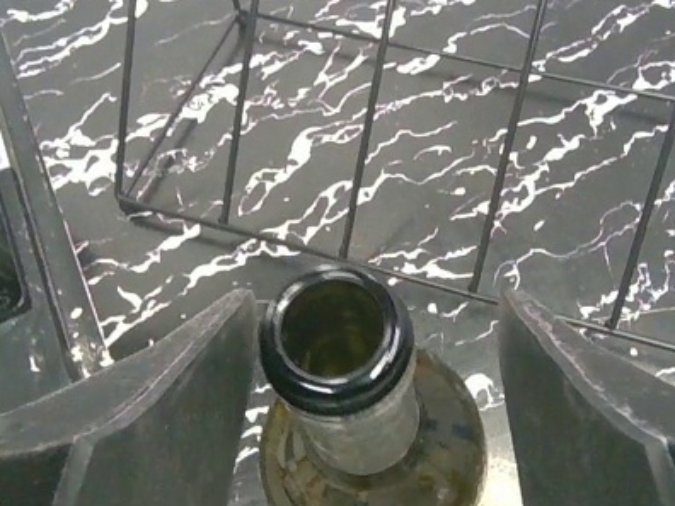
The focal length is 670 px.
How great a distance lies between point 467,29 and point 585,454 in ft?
1.649

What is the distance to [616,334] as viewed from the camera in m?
0.404

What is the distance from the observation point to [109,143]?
520 mm

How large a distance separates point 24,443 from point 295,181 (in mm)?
422

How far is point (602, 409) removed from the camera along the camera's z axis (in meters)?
0.081

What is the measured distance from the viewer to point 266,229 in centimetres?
47.0

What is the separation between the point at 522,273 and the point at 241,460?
8.24 inches

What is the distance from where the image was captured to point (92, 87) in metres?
0.549

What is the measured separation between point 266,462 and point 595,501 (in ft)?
0.471

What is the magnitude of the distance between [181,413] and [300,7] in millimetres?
525

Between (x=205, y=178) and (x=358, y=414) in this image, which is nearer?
(x=358, y=414)

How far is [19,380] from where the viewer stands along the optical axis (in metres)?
0.441

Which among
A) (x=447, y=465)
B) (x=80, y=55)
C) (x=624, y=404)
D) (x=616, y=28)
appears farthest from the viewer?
(x=80, y=55)

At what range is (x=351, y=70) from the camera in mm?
528

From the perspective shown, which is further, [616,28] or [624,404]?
[616,28]

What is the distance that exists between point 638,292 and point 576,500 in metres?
0.366

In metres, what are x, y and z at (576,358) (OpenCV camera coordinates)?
(0.036, 0.016, 0.100)

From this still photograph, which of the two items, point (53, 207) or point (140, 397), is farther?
point (53, 207)

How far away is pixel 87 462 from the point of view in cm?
6.7

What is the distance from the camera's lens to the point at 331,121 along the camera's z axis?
0.506m

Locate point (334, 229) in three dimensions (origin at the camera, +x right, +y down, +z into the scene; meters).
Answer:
(-0.001, -0.017, 0.464)

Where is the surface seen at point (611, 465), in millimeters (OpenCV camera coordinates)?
(31, 24, 75)

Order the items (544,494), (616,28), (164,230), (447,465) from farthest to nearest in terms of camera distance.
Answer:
1. (616,28)
2. (164,230)
3. (447,465)
4. (544,494)
